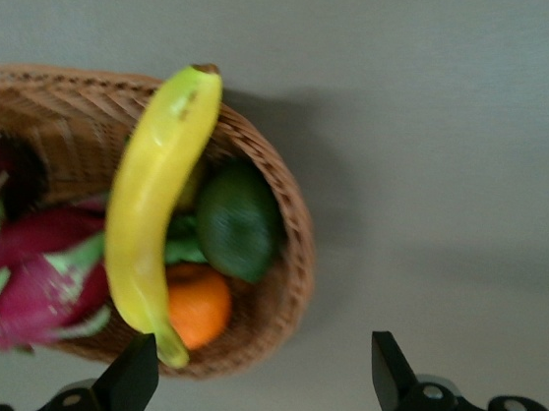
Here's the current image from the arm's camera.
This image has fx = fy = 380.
> I want to know how far the surface at (428, 51) is from the camera. Report lengths in meters. Leave out the unit.
0.271
> How far does the camera sit from the surface at (387, 237) in meters? Leave out the unit.
0.318
> Depth reading at the surface at (199, 174) in meters? Leave out the unit.
0.284
> Please report the distance between the lens and the surface at (203, 57). Report lengths in meters. Leave out the unit.
0.309
> Give me the range from the camera to the surface at (188, 280). Report lengths in meters. Leave out the unit.
0.307
> In this picture, how far from the camera is the surface at (405, 84) in meters? Leave out the unit.
0.281
> How far into the scene is the surface at (338, 41), counting from the camera in meters? Leave out the unit.
0.283
